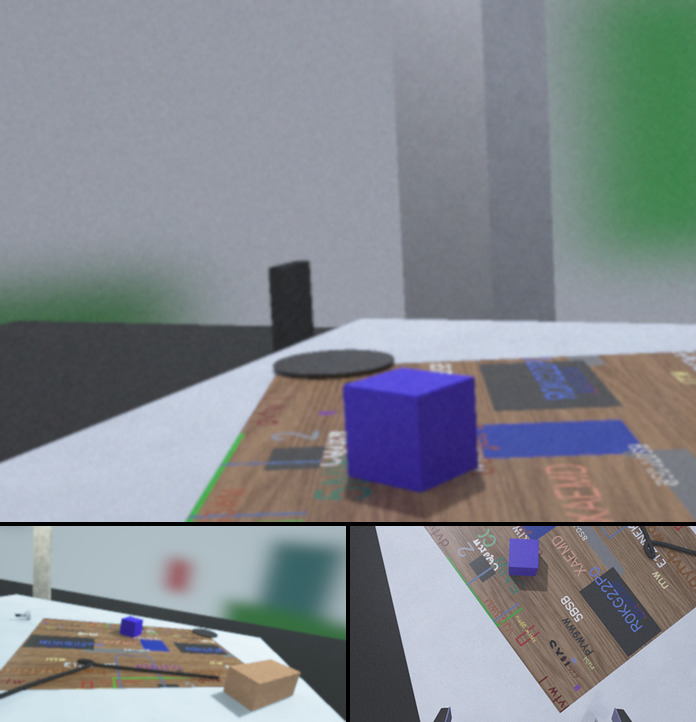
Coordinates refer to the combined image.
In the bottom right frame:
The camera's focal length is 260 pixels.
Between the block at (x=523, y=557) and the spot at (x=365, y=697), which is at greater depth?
The spot at (x=365, y=697)
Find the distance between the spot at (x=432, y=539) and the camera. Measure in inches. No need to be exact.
17 in
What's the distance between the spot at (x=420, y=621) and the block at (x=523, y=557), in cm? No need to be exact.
19 cm
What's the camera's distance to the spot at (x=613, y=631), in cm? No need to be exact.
42 cm
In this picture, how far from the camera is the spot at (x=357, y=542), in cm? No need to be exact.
117 cm
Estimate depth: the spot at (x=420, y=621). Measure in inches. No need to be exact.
16 in
